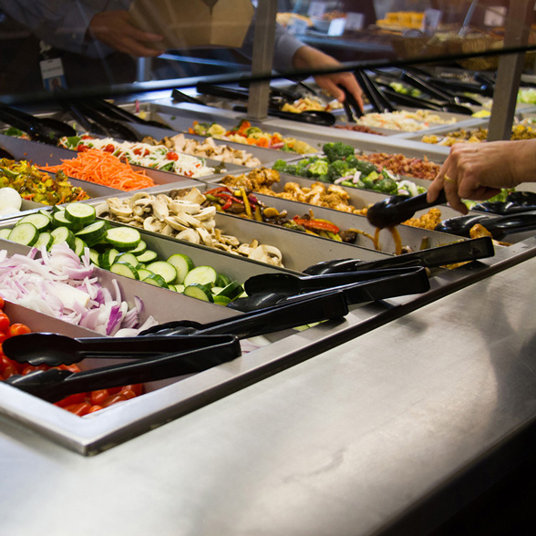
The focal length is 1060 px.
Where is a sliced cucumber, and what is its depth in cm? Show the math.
Position in the image: (123, 237)
Opposite edges: (106, 236), (140, 239)
Apparent size = √((140 − 106)² + (239 − 236)²) = 34 px
Real size ≈ 4.3 cm
Depth = focal length × real size / apparent size = 1060 × 4.3 / 34 = 134.1 cm
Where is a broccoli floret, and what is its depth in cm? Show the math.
Position in the image: (337, 150)
Opposite edges: (322, 149), (355, 151)
Apparent size = √((355 − 322)² + (151 − 149)²) = 33 px
Real size ≈ 5.4 cm
Depth = focal length × real size / apparent size = 1060 × 5.4 / 33 = 173.5 cm
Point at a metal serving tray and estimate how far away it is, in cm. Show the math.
Position in the image: (283, 241)
Opposite edges: (92, 202), (382, 257)
Apparent size = √((382 − 92)² + (257 − 202)²) = 295 px
Real size ≈ 38.2 cm
Depth = focal length × real size / apparent size = 1060 × 38.2 / 295 = 137.3 cm
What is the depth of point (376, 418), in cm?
90.7
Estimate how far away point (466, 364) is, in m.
0.983
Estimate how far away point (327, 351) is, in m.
0.981
